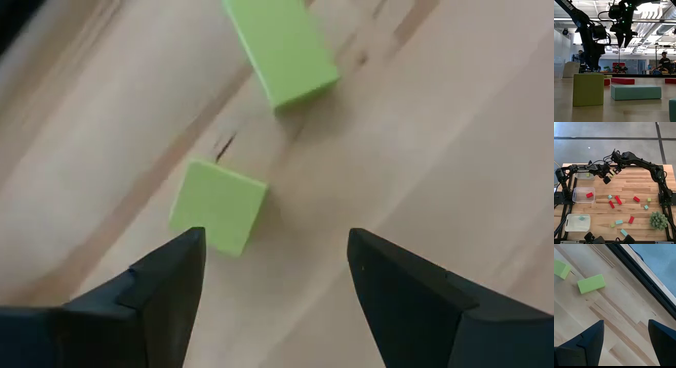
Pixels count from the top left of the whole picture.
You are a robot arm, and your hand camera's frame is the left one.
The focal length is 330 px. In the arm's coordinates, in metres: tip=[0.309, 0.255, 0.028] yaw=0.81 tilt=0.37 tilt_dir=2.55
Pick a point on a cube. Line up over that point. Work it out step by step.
Cube: at (218, 207)
Where the gripper would land: (280, 230)
Gap right in the image ≈ -0.024 m
Gap up in the image ≈ 0.012 m
Image right, in the arm's axes = (cos(yaw), sin(yaw)) = (cos(0.81), sin(0.81)) = (0.689, 0.724)
Image up, in the arm's axes = (-sin(yaw), cos(yaw)) = (-0.724, 0.689)
Move = gap right * image right + gap up * image up = -0.024 * (0.689, 0.724) + 0.012 * (-0.724, 0.689) = (-0.025, -0.009) m
Target = tip + move = (0.309, 0.255) + (-0.025, -0.009) = (0.284, 0.246) m
Length of the move = sqrt((-0.025)^2 + (-0.009)^2) = 0.027 m
Already lined up (within 0.02 m)? 0.027 >= 0.02, so no
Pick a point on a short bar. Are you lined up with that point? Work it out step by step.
Short bar: at (280, 46)
Where the gripper would land: (280, 230)
Gap right in the image ≈ 0.000 m
Gap up in the image ≈ 0.077 m
Image right, in the arm's axes = (cos(yaw), sin(yaw)) = (cos(0.81), sin(0.81)) = (0.689, 0.724)
Image up, in the arm's axes = (-sin(yaw), cos(yaw)) = (-0.724, 0.689)
Move = gap right * image right + gap up * image up = 0.000 * (0.689, 0.724) + 0.077 * (-0.724, 0.689) = (-0.056, 0.053) m
Target = tip + move = (0.309, 0.255) + (-0.056, 0.053) = (0.253, 0.308) m
Length of the move = sqrt((-0.056)^2 + 0.053^2) = 0.077 m
Lined up (within 0.02 m)? 0.077 >= 0.02, so no
